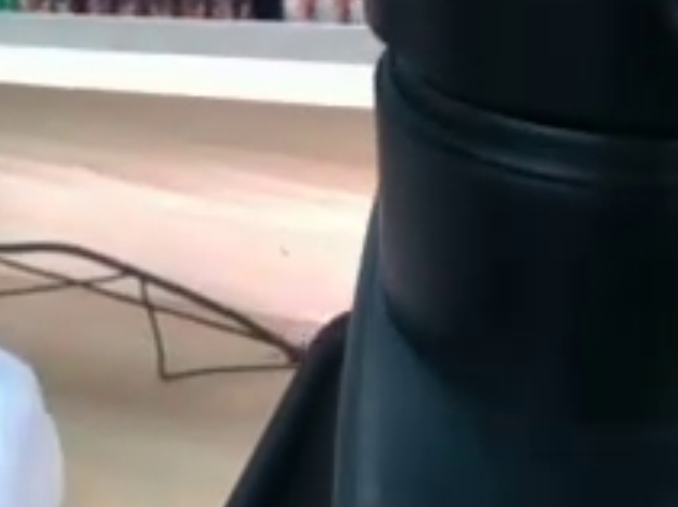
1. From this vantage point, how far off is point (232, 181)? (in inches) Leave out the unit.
25.9
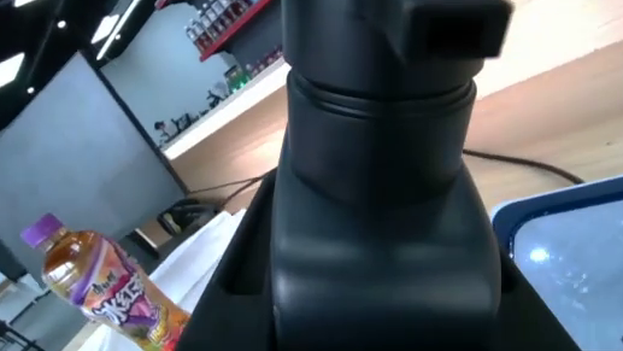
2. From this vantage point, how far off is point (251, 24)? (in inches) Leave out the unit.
86.5
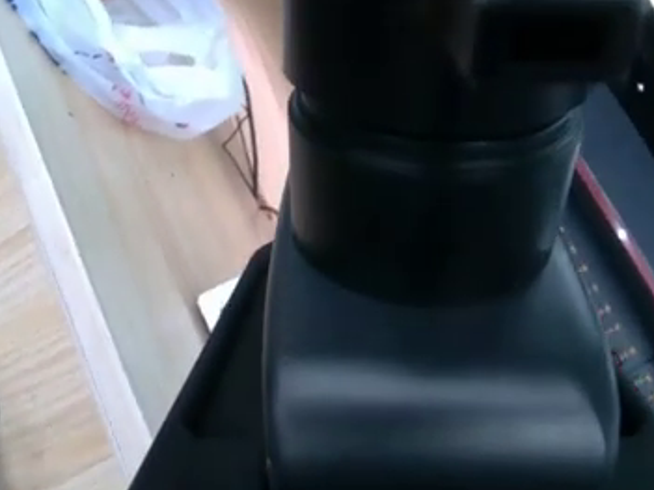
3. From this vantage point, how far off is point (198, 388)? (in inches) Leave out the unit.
3.4
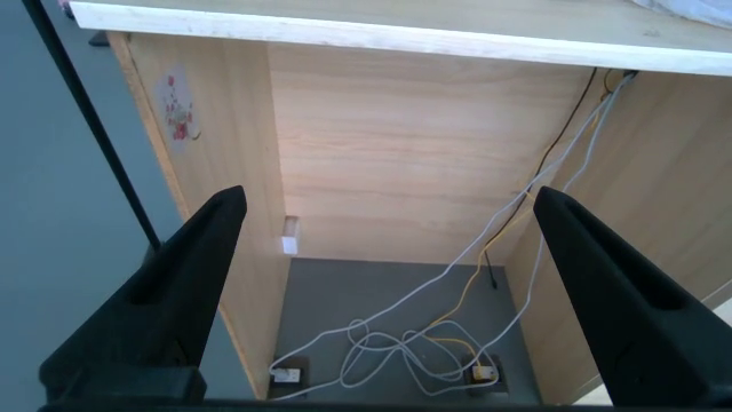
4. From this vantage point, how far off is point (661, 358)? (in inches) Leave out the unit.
3.1
